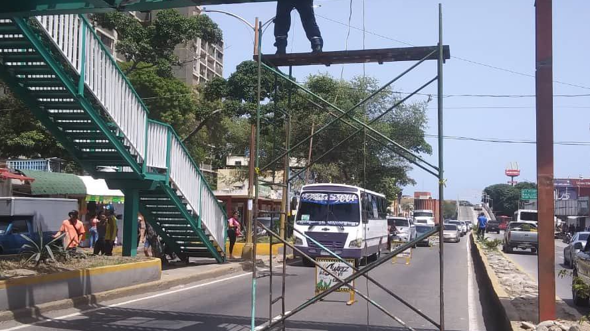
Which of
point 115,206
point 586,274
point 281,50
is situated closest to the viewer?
point 281,50

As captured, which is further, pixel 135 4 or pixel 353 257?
pixel 353 257

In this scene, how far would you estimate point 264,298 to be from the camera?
1339 cm

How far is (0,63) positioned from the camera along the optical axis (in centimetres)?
1268

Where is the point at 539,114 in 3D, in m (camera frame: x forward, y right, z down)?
(8.36, 3.39, -0.71)

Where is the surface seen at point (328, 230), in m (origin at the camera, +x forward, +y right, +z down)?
(21.87, 1.21, 2.35)

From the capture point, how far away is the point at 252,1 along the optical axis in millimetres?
9760

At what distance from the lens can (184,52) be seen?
6986 cm

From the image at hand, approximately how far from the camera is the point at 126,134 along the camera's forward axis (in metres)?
14.7

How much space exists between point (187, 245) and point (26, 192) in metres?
13.9

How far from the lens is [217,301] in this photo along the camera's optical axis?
12950 mm

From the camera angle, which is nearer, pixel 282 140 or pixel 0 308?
pixel 0 308

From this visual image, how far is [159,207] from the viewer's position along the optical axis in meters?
17.6

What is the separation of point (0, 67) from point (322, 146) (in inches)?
1044

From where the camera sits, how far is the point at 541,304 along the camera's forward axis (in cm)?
822

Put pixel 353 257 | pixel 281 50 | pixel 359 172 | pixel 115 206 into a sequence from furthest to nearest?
pixel 359 172 → pixel 115 206 → pixel 353 257 → pixel 281 50

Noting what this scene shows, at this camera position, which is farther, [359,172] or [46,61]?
[359,172]

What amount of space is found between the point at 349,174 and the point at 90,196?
63.0 feet

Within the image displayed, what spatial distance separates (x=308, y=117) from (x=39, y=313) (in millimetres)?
28226

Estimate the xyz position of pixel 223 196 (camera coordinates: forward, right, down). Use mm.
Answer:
(47805, -5609, 2402)

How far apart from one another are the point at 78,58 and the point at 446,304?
9513mm

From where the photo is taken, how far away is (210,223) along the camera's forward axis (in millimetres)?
19117

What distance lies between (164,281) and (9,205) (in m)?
10.8
